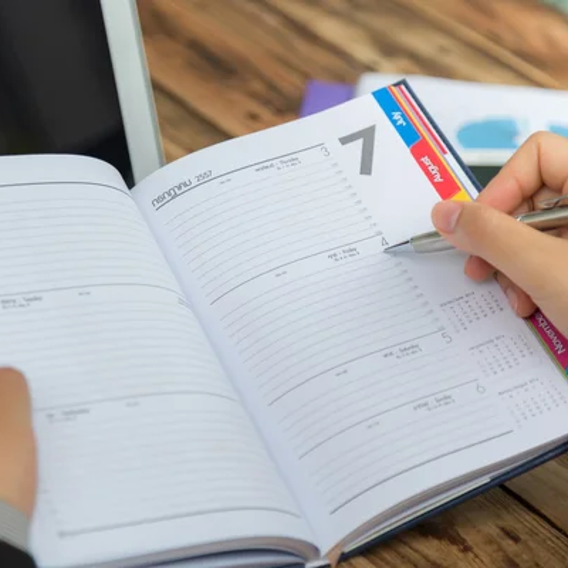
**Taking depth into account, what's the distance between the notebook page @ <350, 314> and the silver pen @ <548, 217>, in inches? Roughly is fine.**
3 in.

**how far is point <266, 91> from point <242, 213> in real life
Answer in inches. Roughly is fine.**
6 in.

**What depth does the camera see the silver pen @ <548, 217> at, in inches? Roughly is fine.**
22 in.

